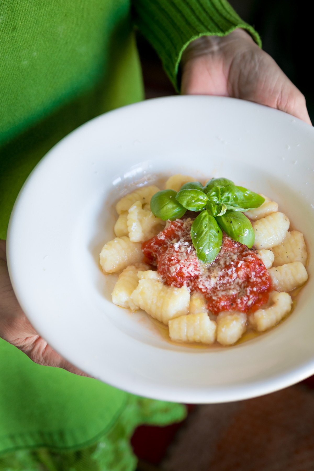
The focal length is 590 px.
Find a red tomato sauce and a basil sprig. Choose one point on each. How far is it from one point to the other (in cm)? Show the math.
Red tomato sauce: at (213, 277), depth ≈ 41.5 cm
Basil sprig: at (212, 213), depth ≈ 41.8 cm
Difference in the image plane ≈ 4.5 cm
Depth difference = 41.8 − 41.5 = 0.3 cm
Total distance = √(difference in the image plane² + depth difference²) = √(4.5² + 0.3²) = 4.5 cm
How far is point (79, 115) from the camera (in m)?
0.51
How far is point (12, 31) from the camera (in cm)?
41.3
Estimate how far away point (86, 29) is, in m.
0.46
